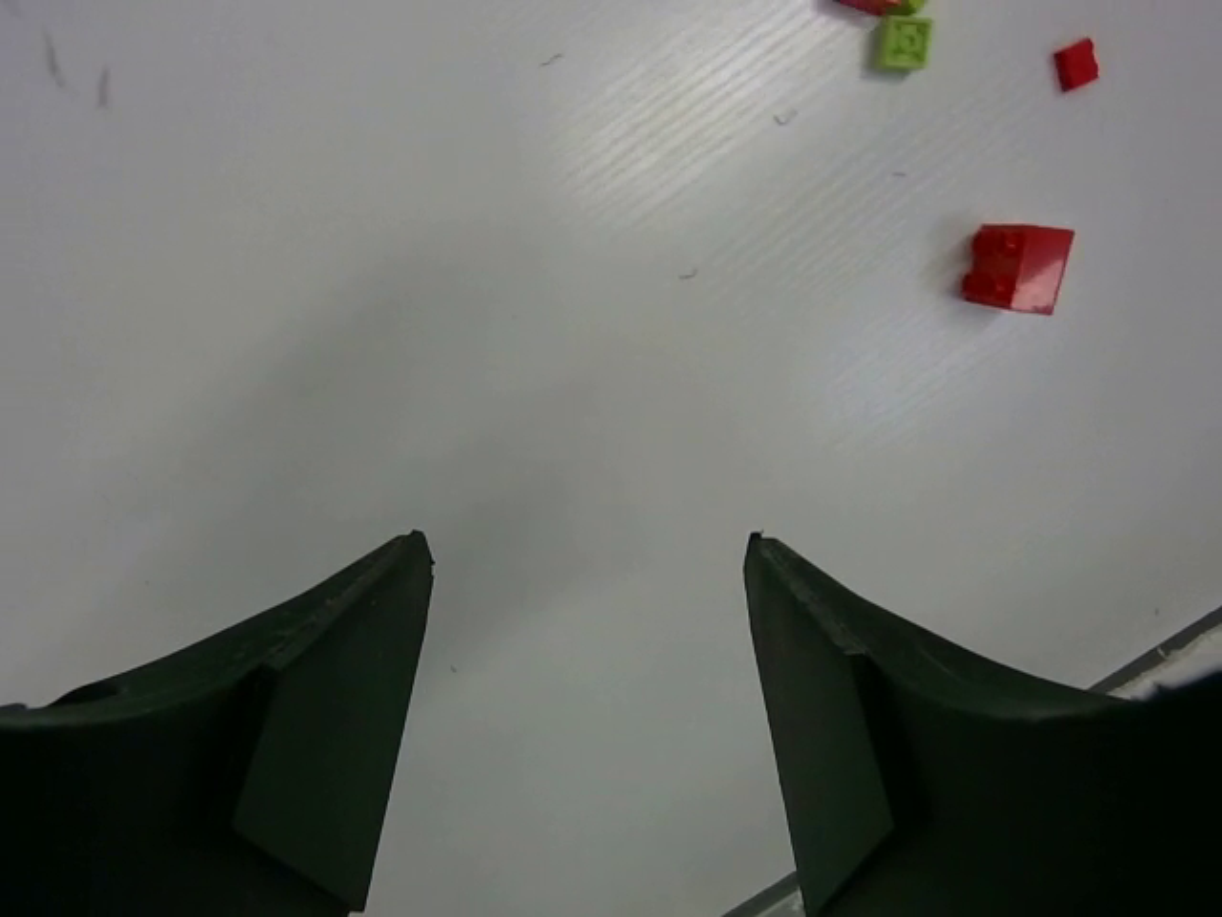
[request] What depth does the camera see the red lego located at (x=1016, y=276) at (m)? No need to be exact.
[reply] 0.28 meters
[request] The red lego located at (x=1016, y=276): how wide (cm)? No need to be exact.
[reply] 3 centimeters
